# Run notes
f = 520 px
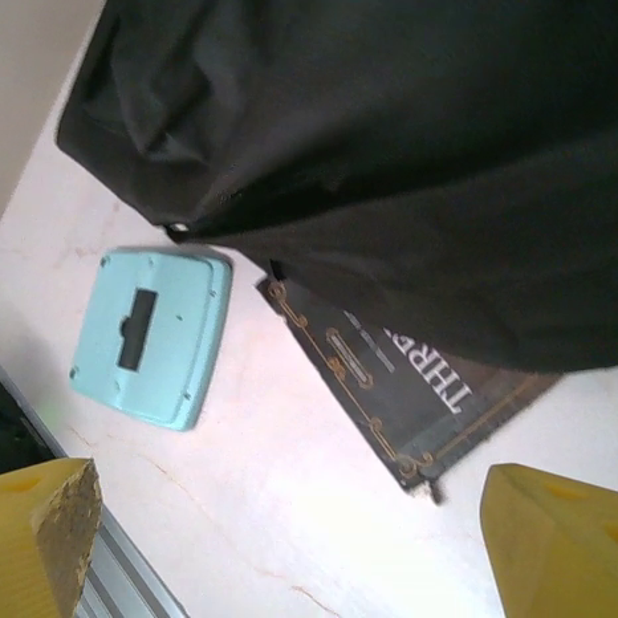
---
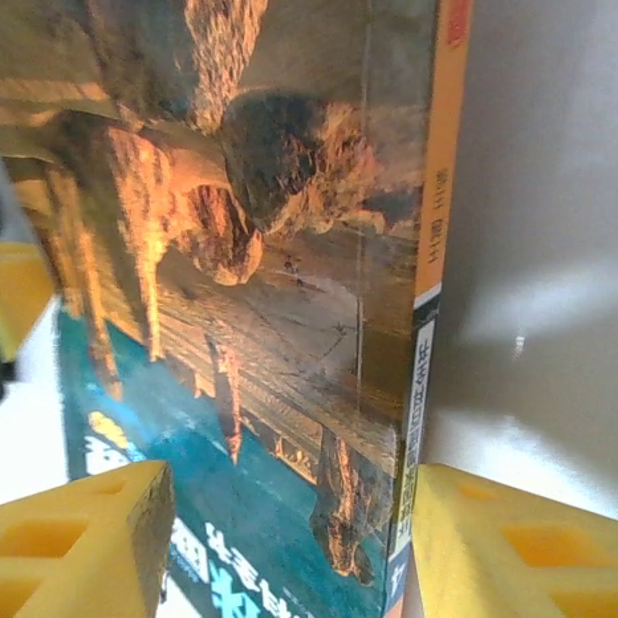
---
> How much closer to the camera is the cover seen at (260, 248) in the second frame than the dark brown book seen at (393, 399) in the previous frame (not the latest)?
167 millimeters
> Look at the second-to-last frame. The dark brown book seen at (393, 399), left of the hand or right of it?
Right
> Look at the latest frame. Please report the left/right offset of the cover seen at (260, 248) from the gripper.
Left by 6 millimeters
